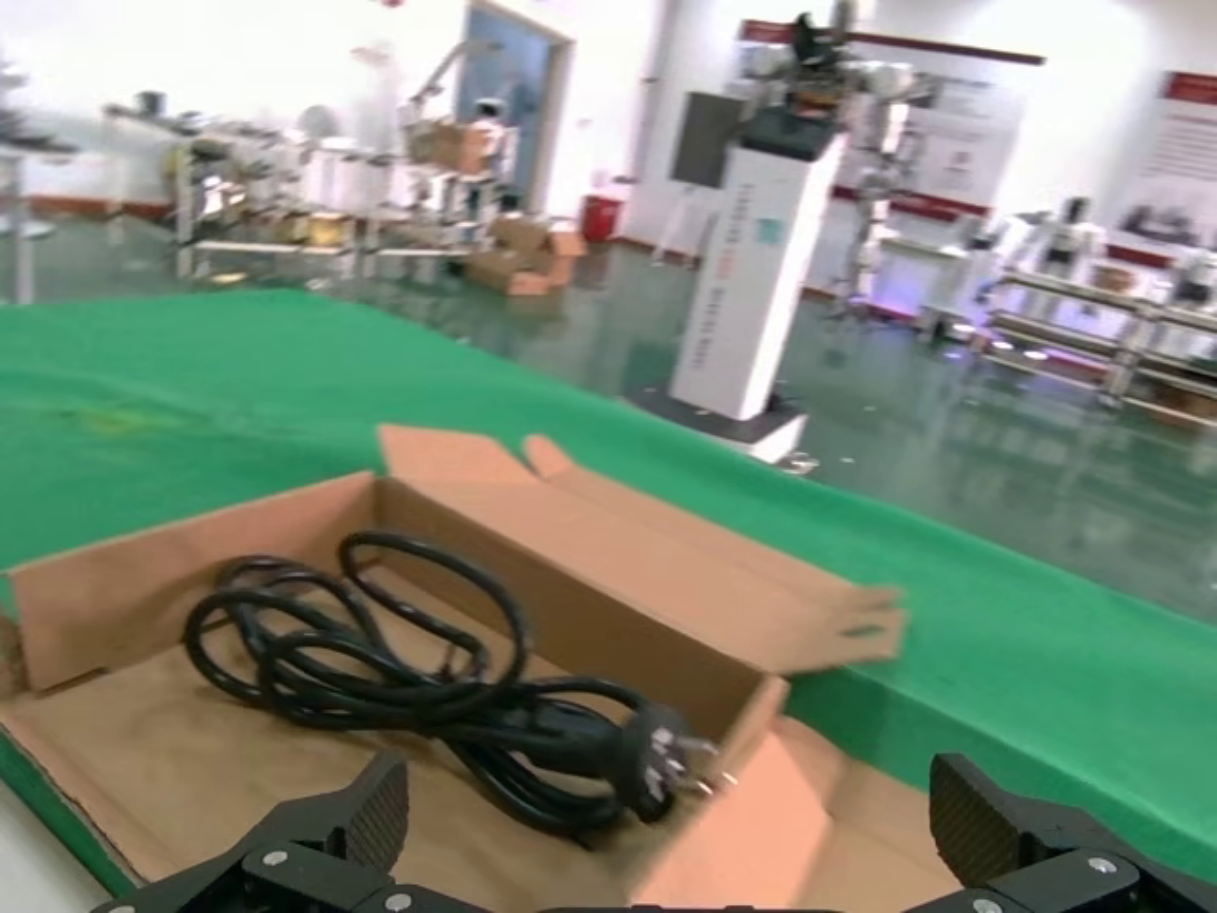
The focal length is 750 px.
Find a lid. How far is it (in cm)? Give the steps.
Pixel: (750, 600)
Endpoints: (380, 434), (889, 657)
Apparent size = √((889 - 380)² + (657 - 434)²) = 556 px
Actual size ≈ 30.7 cm
Depth = focal length · actual size / apparent size = 750 · 30.7 / 556 = 41.4 cm
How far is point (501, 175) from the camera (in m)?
5.02
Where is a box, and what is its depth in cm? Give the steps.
Pixel: (200, 780)
Endpoints: (21, 644), (784, 689)
Apparent size = √((784 - 21)² + (689 - 644)²) = 764 px
Actual size ≈ 29.3 cm
Depth = focal length · actual size / apparent size = 750 · 29.3 / 764 = 28.8 cm
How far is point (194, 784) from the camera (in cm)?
26.4
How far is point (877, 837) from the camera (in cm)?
30.4
